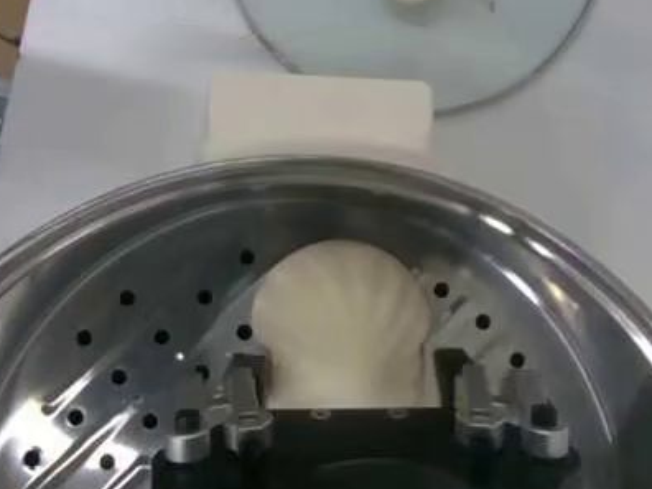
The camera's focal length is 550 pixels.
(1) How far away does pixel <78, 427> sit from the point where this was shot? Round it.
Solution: ~23 cm
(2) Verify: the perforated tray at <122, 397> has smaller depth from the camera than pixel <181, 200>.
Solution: no
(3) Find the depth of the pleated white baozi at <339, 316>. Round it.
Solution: ~21 cm
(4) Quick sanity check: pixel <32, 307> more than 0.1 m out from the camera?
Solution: yes
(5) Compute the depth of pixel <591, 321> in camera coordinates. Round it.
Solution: ~20 cm
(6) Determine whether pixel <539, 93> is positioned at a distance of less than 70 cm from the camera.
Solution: yes
